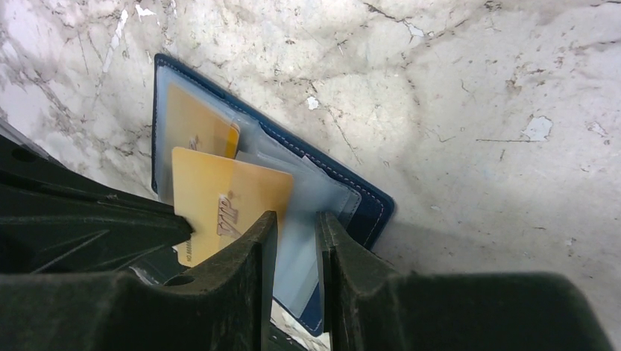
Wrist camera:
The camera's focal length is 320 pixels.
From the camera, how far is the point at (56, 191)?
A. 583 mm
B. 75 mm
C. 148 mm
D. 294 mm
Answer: C
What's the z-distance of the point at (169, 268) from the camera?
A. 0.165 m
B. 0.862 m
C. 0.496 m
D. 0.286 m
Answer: D
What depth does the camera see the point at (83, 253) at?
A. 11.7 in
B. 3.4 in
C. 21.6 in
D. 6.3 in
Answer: D
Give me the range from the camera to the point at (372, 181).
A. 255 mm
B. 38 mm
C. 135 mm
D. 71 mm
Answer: C
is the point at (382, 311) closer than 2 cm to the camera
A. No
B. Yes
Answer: A
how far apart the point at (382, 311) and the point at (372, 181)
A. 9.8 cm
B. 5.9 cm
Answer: A
